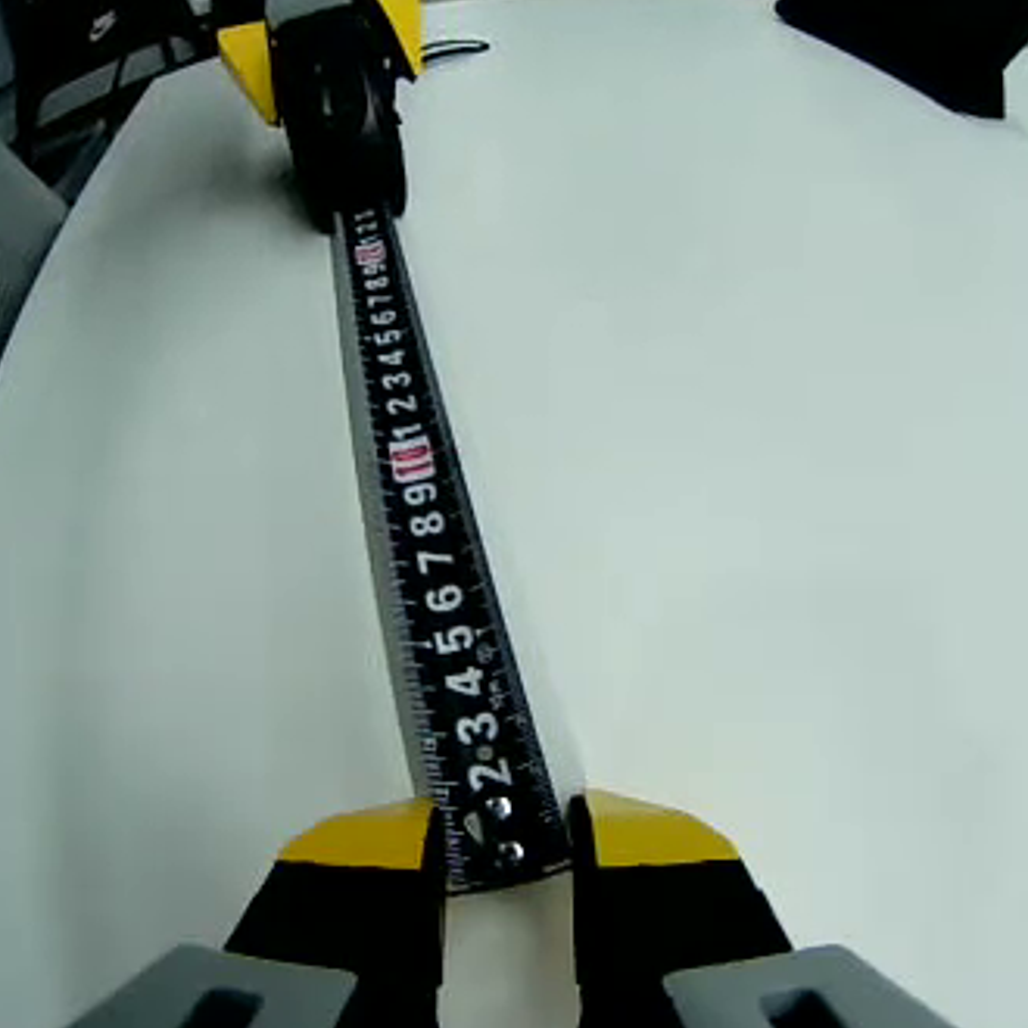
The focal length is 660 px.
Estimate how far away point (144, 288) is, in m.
0.25
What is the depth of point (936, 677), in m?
0.13
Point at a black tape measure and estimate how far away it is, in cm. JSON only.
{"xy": [475, 746], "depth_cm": 11.9}
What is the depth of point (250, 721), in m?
0.14
